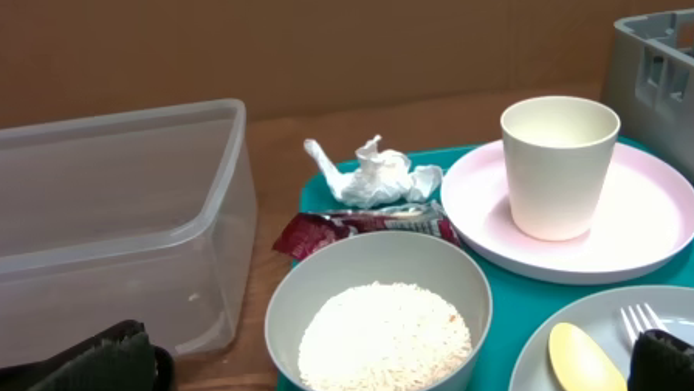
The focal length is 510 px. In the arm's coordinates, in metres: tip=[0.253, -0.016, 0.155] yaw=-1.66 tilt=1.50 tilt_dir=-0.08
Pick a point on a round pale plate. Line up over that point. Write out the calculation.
Round pale plate: pixel (648, 213)
Spot straight below the gripper: below the image
Gap right in the image ≈ 0.179 m
Gap up in the image ≈ 0.244 m
Image right, in the arm's axes = (cos(yaw), sin(yaw)) = (cos(-1.66), sin(-1.66)) = (-0.089, -0.996)
Image up, in the arm's axes = (-sin(yaw), cos(yaw)) = (0.996, -0.089)
Move = gap right × image right + gap up × image up = 0.179 × (-0.089, -0.996) + 0.244 × (0.996, -0.089) = (0.227, -0.200) m
New position = tip + move = (0.253, -0.016) + (0.227, -0.200) = (0.480, -0.216) m
Length of the move = √(0.227² + (-0.200)²) = 0.303 m
Lined up before the move (within 0.02 m)? 0.303 ≥ 0.02, so no
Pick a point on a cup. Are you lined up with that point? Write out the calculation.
Cup: pixel (558, 128)
Spot straight below the gripper: below the image
Gap right in the image ≈ 0.112 m
Gap up in the image ≈ 0.263 m
Image right, in the arm's axes = (cos(yaw), sin(yaw)) = (cos(-1.66), sin(-1.66)) = (-0.089, -0.996)
Image up, in the arm's axes = (-sin(yaw), cos(yaw)) = (0.996, -0.089)
Move = gap right × image right + gap up × image up = 0.112 × (-0.089, -0.996) + 0.263 × (0.996, -0.089) = (0.252, -0.135) m
New position = tip + move = (0.253, -0.016) + (0.252, -0.135) = (0.505, -0.151) m
Length of the move = √(0.252² + (-0.135)²) = 0.286 m
Lined up (within 0.02 m)? 0.286 ≥ 0.02, so no
